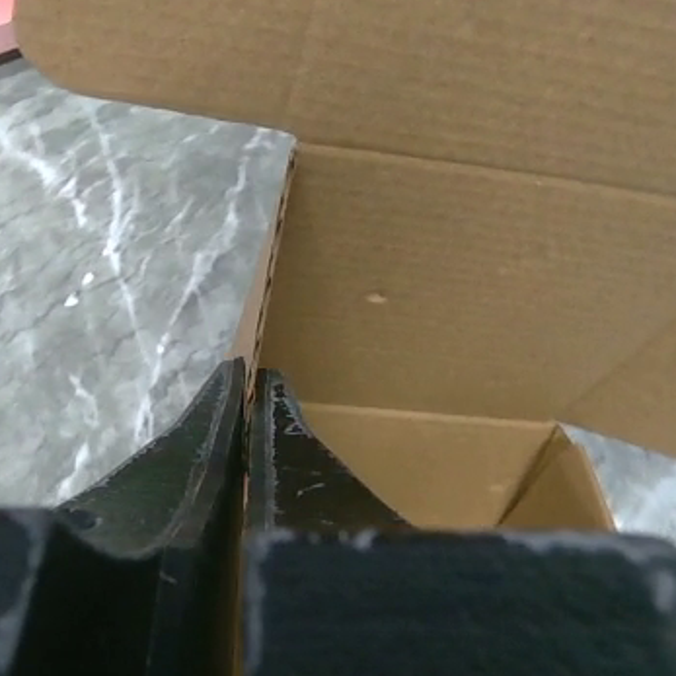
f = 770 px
Q1. The paper box at (573,61) is on the left or the right of the end effector?
A1. right

Q2. What is the depth gap between the gripper fingertips and the paper box at (573,61), along the approach direction only in inches? Just the number.
A2. 0.7

